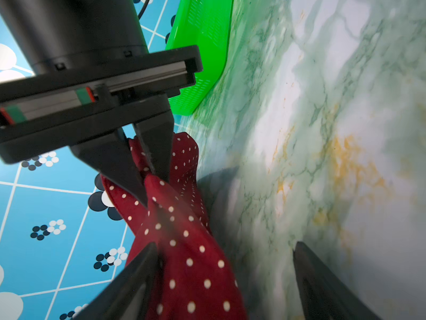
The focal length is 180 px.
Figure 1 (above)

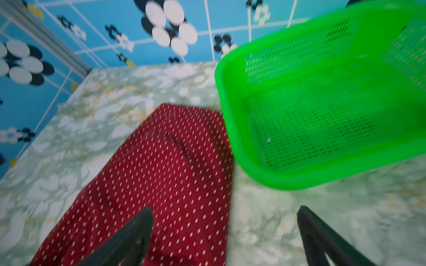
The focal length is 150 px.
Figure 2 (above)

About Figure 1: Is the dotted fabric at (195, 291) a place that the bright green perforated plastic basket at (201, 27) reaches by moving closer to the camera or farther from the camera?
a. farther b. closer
b.
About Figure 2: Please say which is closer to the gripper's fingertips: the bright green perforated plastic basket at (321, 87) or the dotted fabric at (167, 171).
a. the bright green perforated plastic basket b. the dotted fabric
b.
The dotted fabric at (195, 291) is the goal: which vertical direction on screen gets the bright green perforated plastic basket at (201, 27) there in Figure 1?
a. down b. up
a.
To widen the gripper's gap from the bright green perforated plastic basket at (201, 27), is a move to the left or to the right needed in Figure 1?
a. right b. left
a.
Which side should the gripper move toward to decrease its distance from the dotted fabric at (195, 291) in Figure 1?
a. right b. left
b.
